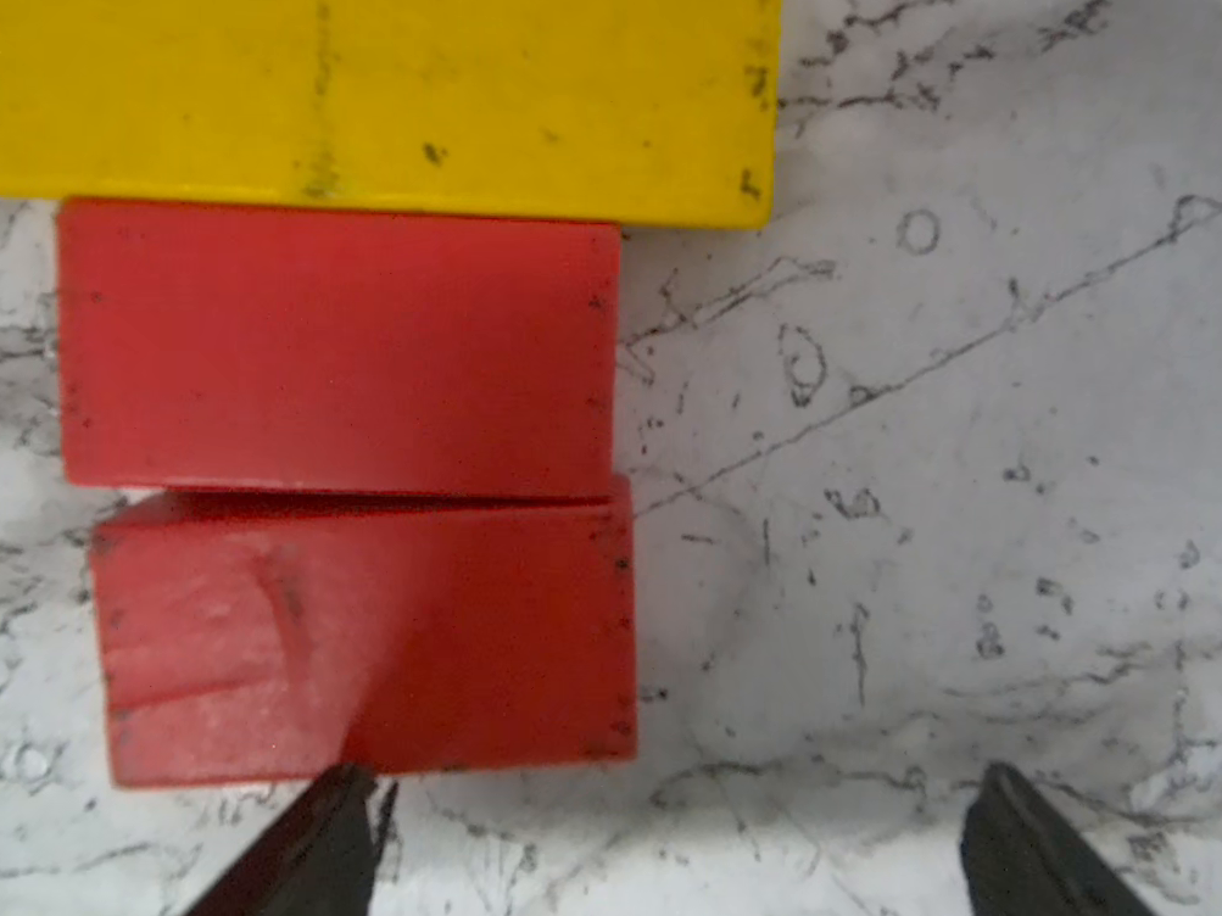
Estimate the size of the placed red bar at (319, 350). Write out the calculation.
Real size ≈ 6.0 cm
Edges: (60, 342), (612, 360)
Apparent size = √((612 − 60)² + (360 − 342)²) = 552 px
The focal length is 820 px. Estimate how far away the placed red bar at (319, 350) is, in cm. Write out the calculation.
Depth = focal length × real size / apparent size = 820 × 6.0 / 552 = 8.9 cm
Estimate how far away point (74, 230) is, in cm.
8.8
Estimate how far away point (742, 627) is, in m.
0.112
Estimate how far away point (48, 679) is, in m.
0.108
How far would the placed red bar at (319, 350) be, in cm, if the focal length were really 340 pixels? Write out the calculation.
Depth = focal length × real size / apparent size = 340 × 6.0 / 552 = 3.7 cm
